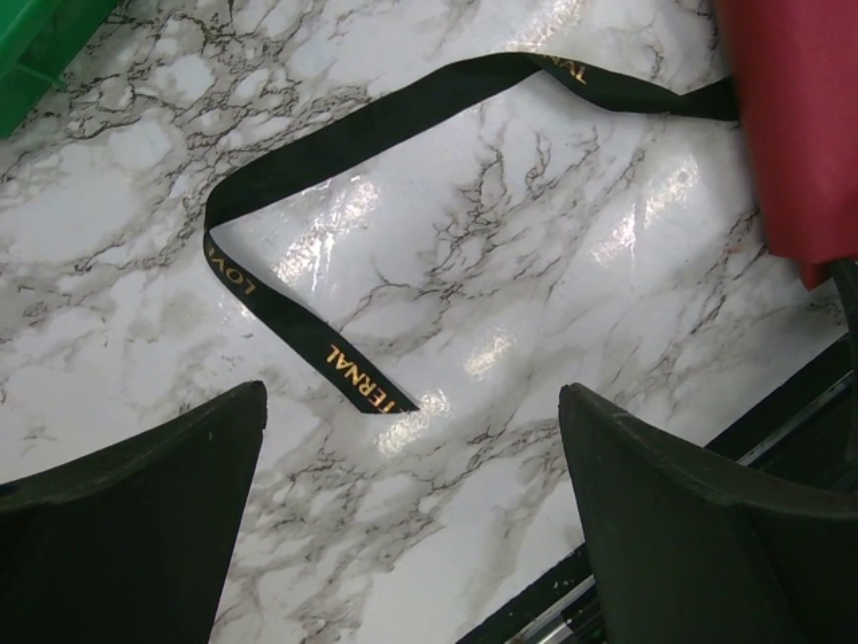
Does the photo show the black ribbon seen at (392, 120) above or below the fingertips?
In the photo, the black ribbon seen at (392, 120) is above the fingertips.
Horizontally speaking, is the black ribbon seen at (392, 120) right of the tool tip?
no
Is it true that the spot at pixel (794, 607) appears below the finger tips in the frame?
Yes.
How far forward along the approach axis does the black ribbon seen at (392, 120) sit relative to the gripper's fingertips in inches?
About 7.4 inches along the axis.
